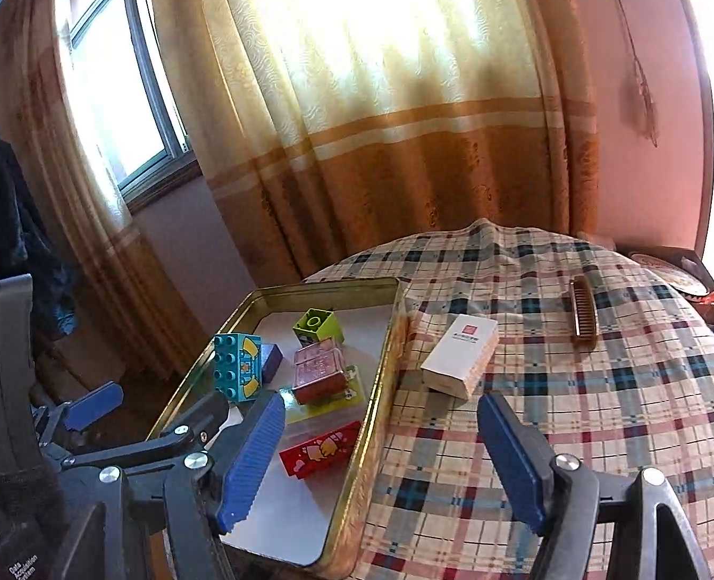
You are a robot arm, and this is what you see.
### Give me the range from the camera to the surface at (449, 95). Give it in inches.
21.5 in

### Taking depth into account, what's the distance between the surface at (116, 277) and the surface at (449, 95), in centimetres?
130.8 cm

